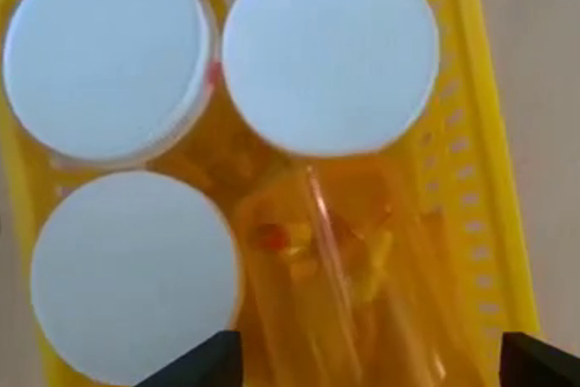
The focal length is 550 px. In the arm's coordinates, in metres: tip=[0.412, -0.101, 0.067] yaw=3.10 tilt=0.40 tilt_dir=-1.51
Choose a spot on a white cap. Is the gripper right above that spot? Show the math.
White cap: at (330, 56)
Spot straight below the gripper: (379, 350)
Offset right in the picture ≈ -0.010 m
Offset up in the picture ≈ 0.060 m
Picture right, in the arm's axes = (cos(yaw), sin(yaw)) = (cos(3.10), sin(3.10)) = (-0.999, 0.042)
Picture up, in the arm's axes = (-sin(yaw), cos(yaw)) = (-0.042, -0.999)
Move = offset right * picture right + offset up * picture up = -0.010 * (-0.999, 0.042) + 0.060 * (-0.042, -0.999) = (0.007, -0.060) m
Target = tip + move = (0.412, -0.101) + (0.007, -0.060) = (0.419, -0.161) m
Distance to move = sqrt(0.007^2 + (-0.060)^2) = 0.060 m
Lined up (within 0.02 m)? 0.060 >= 0.02, so no
